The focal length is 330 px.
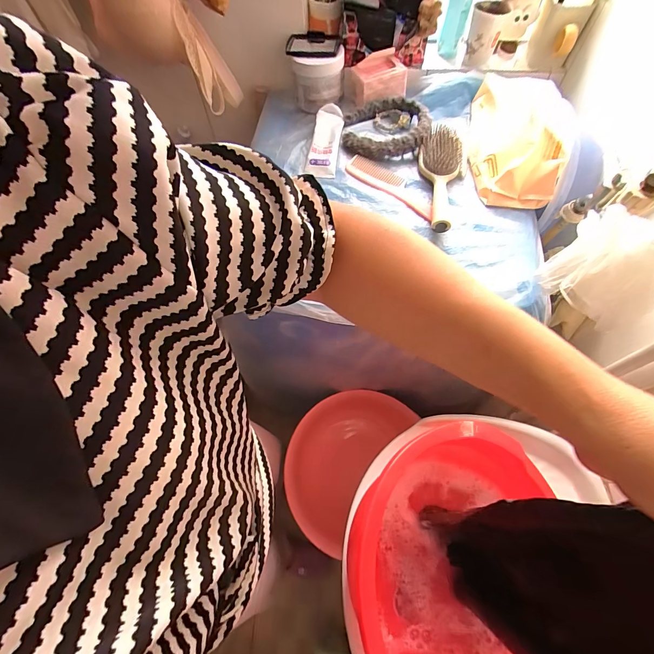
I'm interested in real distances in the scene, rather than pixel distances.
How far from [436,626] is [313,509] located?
0.364m

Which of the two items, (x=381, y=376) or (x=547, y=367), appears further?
(x=381, y=376)

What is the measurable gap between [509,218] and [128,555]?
0.635m

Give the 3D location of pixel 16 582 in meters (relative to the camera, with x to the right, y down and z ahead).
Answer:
(-0.130, 0.107, 0.138)

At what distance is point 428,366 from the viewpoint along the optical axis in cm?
66.8

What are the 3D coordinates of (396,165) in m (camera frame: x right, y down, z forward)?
(0.126, -0.292, 0.598)

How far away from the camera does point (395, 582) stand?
0.499 meters

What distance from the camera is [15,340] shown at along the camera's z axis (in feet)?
0.423

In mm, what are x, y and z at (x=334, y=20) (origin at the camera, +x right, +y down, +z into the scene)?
(15, -612, 658)

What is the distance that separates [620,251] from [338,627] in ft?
4.035

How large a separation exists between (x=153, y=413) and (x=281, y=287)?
103 millimetres

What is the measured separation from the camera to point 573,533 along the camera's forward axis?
0.746ft

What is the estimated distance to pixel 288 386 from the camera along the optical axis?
0.880 m

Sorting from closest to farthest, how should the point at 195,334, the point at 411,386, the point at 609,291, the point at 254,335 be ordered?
the point at 195,334 < the point at 609,291 < the point at 254,335 < the point at 411,386

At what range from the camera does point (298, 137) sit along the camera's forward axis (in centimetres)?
65.2

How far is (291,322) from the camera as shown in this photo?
586mm

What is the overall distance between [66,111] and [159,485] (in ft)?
0.564

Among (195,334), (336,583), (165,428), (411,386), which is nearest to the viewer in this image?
(165,428)

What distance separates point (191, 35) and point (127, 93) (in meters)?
0.610

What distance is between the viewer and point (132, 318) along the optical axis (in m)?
0.183

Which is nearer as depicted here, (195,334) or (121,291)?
(121,291)

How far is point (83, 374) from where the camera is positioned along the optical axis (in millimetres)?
149
